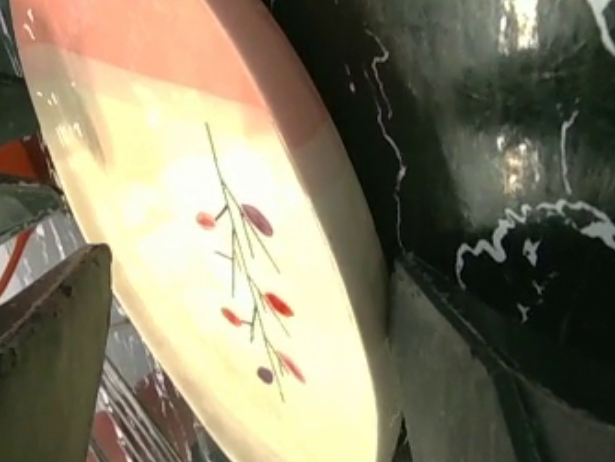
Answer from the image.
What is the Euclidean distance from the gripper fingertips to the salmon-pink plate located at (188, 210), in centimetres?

8.1 centimetres.

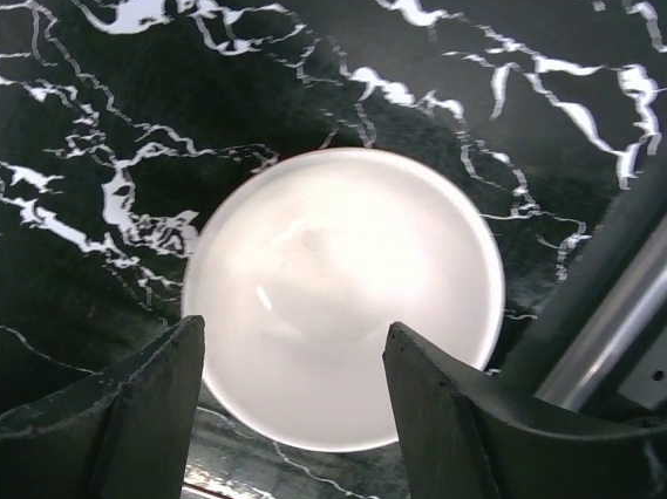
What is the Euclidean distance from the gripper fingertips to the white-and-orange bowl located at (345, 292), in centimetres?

6.2 centimetres.

